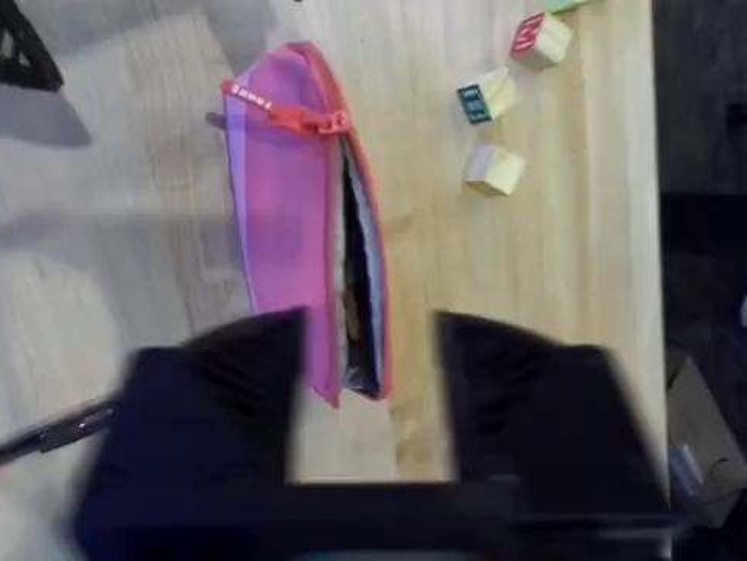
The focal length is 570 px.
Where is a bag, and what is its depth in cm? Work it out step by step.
Pixel: (302, 179)
Endpoints: (282, 48), (335, 404)
Apparent span = √((335 − 282)² + (404 − 48)²) = 360 px
Actual span ≈ 21.9 cm
Distance = focal length × actual span / apparent span = 570 × 21.9 / 360 = 34.7 cm
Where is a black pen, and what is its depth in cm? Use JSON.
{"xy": [77, 426], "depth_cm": 35.7}
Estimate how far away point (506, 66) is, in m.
0.46
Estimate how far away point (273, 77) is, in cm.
33.7
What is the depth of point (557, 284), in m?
0.51
